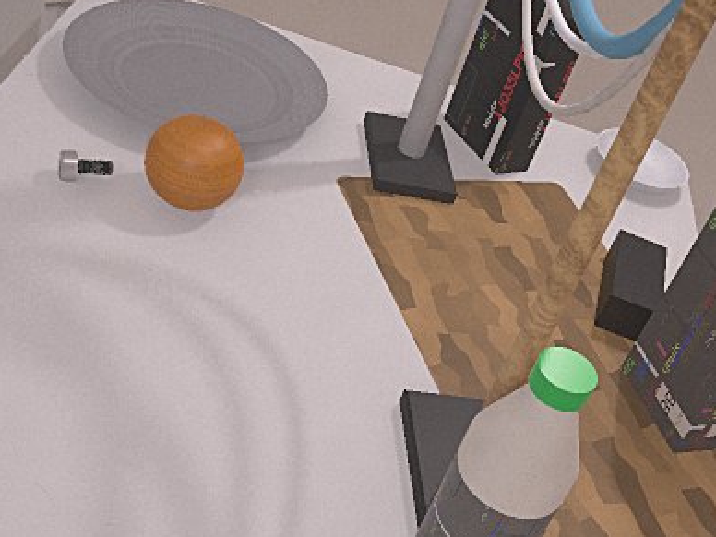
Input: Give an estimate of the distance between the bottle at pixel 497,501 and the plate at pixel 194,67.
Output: 22.8 inches
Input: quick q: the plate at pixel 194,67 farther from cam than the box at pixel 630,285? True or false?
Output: true
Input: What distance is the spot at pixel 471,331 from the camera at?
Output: 31.5 inches
